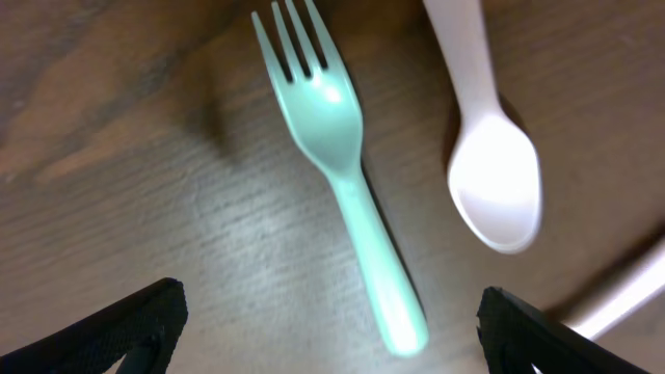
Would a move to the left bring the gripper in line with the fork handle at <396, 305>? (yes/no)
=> No.
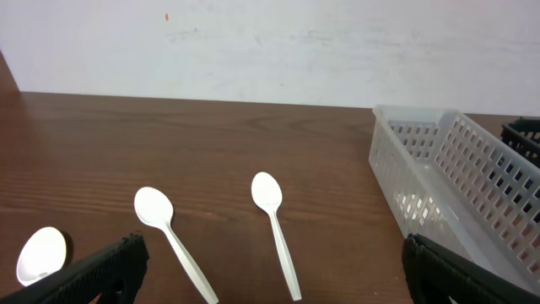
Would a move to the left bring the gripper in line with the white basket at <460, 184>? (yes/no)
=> No.
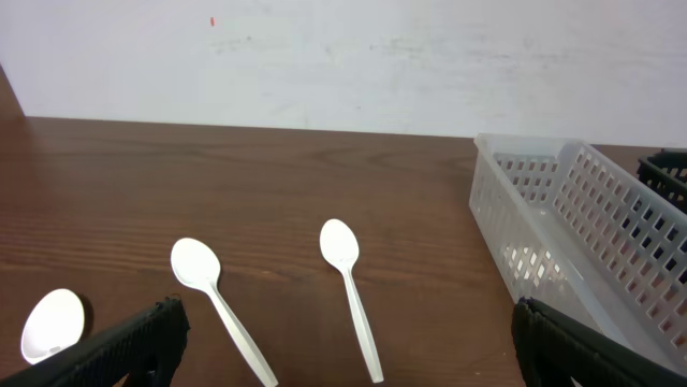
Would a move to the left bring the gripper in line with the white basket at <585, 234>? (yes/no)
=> No.
